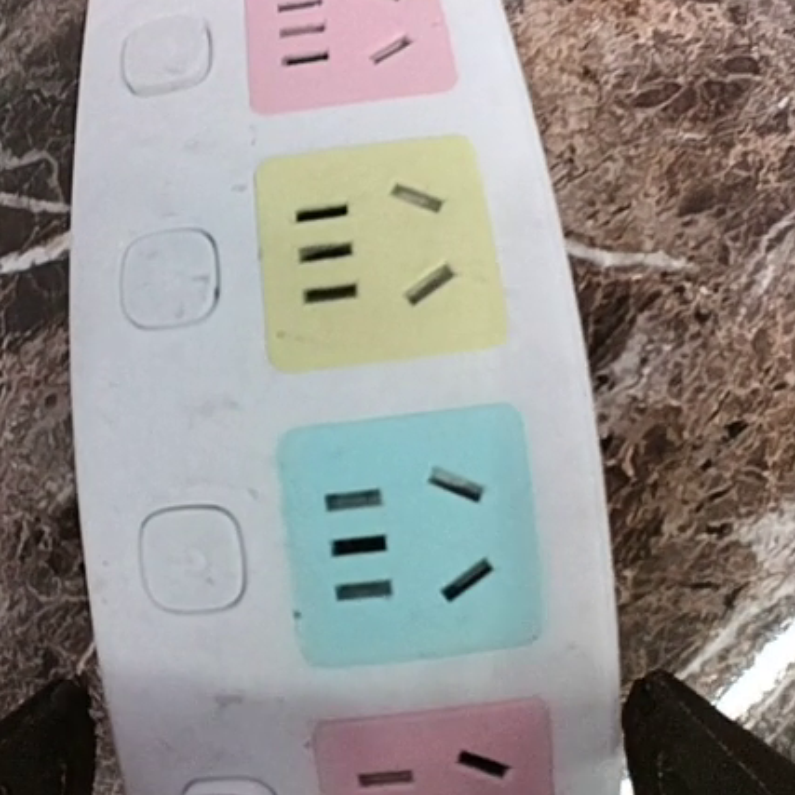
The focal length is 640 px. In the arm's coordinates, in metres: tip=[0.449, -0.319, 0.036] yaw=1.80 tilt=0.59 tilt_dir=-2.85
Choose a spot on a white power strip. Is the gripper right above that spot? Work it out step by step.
White power strip: pixel (341, 494)
Spot straight below the gripper: (368, 723)
Error right in the picture ≈ -0.003 m
Error up in the picture ≈ 0.038 m
Picture right, in the arm's axes = (cos(yaw), sin(yaw)) = (cos(1.80), sin(1.80)) = (-0.227, 0.974)
Picture up, in the arm's axes = (-sin(yaw), cos(yaw)) = (-0.974, -0.227)
Move = error right × picture right + error up × picture up = -0.003 × (-0.227, 0.974) + 0.038 × (-0.974, -0.227) = (-0.036, -0.012) m
Goal = tip + move = (0.449, -0.319) + (-0.036, -0.012) = (0.413, -0.331) m
Distance to move = √((-0.036)² + (-0.012)²) = 0.038 m
Lined up (within 0.02 m)? 0.038 ≥ 0.02, so no
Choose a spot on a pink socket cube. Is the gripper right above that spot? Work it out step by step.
Pink socket cube: pixel (345, 32)
Spot straight below the gripper: (368, 723)
Error right in the picture ≈ -0.001 m
Error up in the picture ≈ 0.112 m
Picture right, in the arm's axes = (cos(yaw), sin(yaw)) = (cos(1.80), sin(1.80)) = (-0.227, 0.974)
Picture up, in the arm's axes = (-sin(yaw), cos(yaw)) = (-0.974, -0.227)
Move = error right × picture right + error up × picture up = -0.001 × (-0.227, 0.974) + 0.112 × (-0.974, -0.227) = (-0.109, -0.026) m
Goal = tip + move = (0.449, -0.319) + (-0.109, -0.026) = (0.340, -0.345) m
Distance to move = √((-0.109)² + (-0.026)²) = 0.112 m
Lined up (within 0.02 m)? 0.112 ≥ 0.02, so no
